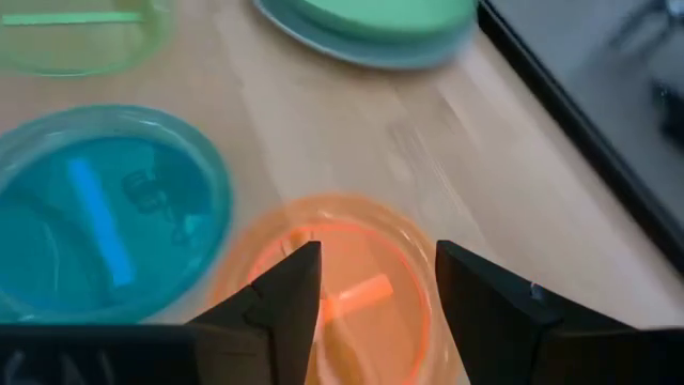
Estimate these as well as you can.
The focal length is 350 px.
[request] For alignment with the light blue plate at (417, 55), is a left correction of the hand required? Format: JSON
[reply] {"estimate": false}
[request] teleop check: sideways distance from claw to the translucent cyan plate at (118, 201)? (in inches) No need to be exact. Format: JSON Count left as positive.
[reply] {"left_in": 6}
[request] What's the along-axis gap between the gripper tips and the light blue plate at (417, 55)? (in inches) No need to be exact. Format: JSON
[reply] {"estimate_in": 11}
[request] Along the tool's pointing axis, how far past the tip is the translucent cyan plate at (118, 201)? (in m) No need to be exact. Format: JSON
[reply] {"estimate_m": 0.11}
